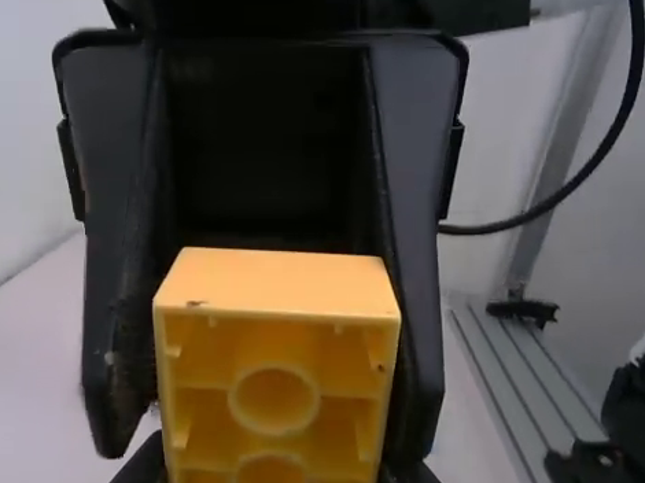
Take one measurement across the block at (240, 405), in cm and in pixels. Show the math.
Physical size: about 3.1 cm
Edges: (161, 402), (386, 413)
Size in pixels = sqrt((386 - 161)^2 + (413 - 402)^2) = 225 px
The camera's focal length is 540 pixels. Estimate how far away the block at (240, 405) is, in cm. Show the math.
Depth = focal length * physical size / size in pixels = 540 * 3.1 / 225 = 7.4 cm
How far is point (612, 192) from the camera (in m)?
0.884
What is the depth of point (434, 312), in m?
0.075
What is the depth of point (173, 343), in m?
0.071
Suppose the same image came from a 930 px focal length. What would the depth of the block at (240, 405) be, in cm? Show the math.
Depth = focal length * physical size / size in pixels = 930 * 3.1 / 225 = 12.8 cm
